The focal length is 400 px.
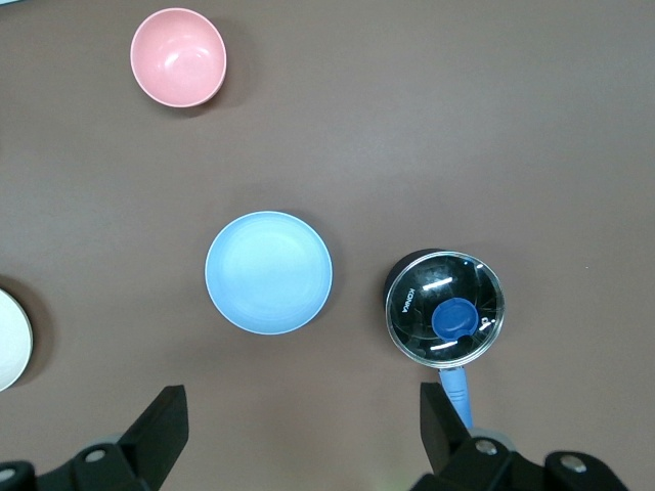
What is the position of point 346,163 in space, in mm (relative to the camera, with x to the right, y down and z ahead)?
(26, -134, 631)

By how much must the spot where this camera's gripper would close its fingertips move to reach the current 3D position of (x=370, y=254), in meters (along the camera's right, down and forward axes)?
(0.078, -0.048, 0.485)

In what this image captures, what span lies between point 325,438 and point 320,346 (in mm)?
168

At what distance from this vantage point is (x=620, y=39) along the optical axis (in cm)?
60.2

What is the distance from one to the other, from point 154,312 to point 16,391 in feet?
0.944

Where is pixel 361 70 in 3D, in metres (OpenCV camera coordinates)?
(0.049, -0.275, 0.613)

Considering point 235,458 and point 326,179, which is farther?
point 235,458

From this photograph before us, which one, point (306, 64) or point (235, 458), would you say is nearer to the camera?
point (306, 64)

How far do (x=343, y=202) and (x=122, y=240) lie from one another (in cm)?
37.0

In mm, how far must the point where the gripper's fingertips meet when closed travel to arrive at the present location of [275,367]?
537

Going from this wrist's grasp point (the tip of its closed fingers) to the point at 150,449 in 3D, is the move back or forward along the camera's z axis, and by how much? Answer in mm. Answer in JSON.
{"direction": "back", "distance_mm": 45}

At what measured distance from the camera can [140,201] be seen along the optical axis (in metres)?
0.642

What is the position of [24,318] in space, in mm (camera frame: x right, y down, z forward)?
(-498, 117, 638)

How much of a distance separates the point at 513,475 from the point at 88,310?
2.393ft

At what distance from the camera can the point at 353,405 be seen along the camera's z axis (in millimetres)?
680

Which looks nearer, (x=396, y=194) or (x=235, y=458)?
(x=396, y=194)

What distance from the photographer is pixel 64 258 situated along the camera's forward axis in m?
0.654

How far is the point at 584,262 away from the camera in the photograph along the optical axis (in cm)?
64.5

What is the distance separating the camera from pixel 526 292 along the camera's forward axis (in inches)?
25.69

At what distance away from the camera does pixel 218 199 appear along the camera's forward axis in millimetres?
642

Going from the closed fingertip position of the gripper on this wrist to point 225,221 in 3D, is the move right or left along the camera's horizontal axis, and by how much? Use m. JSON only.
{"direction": "left", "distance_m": 0.159}

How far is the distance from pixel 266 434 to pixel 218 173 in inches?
17.88

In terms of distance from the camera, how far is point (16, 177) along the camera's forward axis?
0.639 metres

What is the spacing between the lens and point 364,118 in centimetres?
62.2

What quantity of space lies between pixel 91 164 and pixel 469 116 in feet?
1.998
